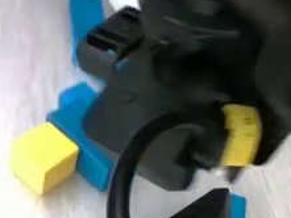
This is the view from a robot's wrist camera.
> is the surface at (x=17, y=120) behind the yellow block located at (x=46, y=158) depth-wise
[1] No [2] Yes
[2]
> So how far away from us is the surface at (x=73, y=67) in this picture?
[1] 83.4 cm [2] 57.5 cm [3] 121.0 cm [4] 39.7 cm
[4]
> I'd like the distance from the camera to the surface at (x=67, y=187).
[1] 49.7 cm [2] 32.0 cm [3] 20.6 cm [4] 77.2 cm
[2]
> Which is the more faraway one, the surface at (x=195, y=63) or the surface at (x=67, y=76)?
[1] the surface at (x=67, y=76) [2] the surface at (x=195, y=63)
[1]
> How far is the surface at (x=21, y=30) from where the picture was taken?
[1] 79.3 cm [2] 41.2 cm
[2]
